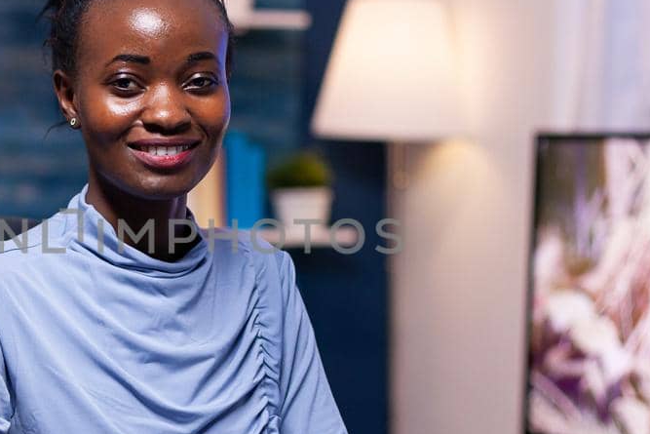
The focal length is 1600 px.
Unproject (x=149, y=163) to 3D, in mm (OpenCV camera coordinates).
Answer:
(-166, -51, 1514)

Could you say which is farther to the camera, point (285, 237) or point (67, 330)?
point (285, 237)

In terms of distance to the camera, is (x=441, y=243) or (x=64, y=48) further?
(x=441, y=243)

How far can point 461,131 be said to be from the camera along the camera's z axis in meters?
3.88

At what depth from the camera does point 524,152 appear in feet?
12.1

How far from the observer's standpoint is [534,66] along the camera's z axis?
3.64m

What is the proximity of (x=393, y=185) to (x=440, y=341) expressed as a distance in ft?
1.48

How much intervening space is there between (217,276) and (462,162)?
2343 millimetres

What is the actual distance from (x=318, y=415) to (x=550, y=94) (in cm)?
202

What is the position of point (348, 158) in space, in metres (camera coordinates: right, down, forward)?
(0.06, -0.15, 4.15)

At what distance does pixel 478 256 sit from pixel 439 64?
1.52 feet

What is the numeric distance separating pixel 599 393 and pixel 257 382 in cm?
151

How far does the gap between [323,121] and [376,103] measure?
0.48ft

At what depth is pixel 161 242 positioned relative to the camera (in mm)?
1591

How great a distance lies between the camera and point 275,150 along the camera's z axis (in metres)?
4.09

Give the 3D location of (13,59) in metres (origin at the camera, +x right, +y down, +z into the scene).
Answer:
(-0.74, -0.38, 3.79)

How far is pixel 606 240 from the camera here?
2976 mm

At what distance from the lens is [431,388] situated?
4.05 m

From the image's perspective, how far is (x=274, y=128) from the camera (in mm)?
4082

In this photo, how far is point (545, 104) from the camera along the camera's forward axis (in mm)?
3600

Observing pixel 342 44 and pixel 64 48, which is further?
pixel 342 44
